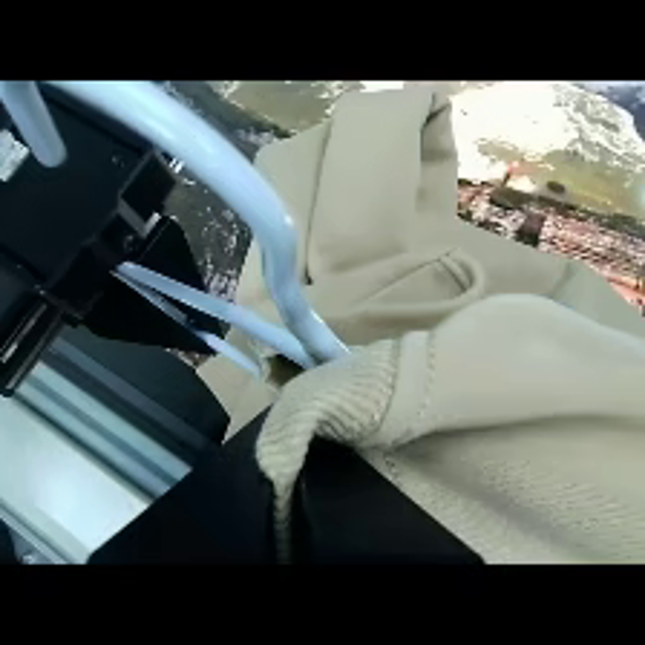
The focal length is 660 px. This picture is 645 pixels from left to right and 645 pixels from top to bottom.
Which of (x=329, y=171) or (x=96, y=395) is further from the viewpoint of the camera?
(x=96, y=395)

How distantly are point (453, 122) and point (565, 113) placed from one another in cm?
7.2

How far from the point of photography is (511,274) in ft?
1.353

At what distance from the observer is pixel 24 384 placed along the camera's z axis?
597 millimetres

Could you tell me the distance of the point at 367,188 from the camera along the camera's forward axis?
0.406 m

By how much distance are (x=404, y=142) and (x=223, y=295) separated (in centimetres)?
18.4

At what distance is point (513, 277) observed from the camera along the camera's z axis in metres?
0.412

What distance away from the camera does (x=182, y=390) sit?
0.538 meters

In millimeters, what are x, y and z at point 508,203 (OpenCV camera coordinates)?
(155, -105, 448)

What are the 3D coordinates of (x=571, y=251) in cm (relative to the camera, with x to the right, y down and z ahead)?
(19.0, -6.9, 43.1)

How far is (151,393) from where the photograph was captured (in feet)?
1.799

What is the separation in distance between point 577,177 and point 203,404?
31.6cm

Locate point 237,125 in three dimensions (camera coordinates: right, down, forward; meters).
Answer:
(-0.034, -0.185, 0.527)

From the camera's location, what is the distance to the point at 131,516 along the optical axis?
1.784 ft

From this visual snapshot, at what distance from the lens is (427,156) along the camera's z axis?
1.438 feet

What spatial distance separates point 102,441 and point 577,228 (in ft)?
1.315

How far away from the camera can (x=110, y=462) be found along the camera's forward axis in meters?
0.557

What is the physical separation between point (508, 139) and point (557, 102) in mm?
37

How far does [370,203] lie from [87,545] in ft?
1.204
